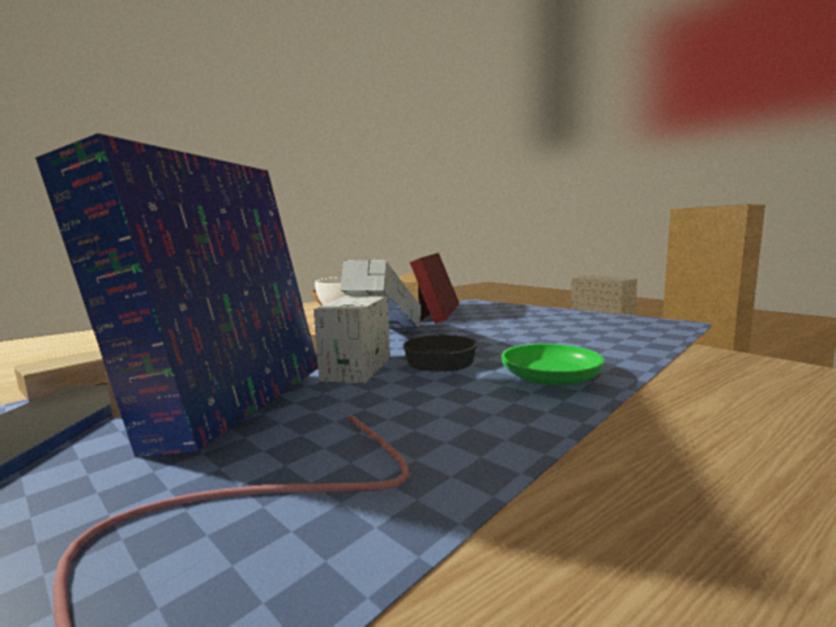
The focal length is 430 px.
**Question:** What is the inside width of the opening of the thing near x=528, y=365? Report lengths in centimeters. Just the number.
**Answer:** 8

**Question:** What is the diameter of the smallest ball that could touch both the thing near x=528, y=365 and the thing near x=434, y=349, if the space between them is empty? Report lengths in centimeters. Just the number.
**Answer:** 3

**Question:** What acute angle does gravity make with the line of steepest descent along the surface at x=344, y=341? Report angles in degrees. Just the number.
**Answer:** 0

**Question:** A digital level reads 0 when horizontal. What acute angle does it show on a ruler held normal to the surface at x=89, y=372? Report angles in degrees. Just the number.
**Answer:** 0

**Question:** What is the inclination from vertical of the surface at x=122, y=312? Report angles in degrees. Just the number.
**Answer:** 0

